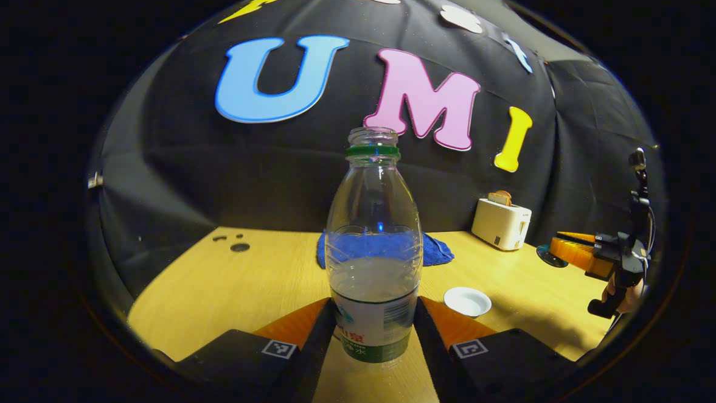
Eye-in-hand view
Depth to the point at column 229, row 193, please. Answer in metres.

about 0.482 m

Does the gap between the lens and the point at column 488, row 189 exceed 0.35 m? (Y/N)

Y

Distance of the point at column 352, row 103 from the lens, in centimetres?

about 42.6 cm

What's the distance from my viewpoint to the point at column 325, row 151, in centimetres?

about 47.4 cm

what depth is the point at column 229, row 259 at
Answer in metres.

about 0.382 m

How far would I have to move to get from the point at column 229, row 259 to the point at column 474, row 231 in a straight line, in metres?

about 0.829 m

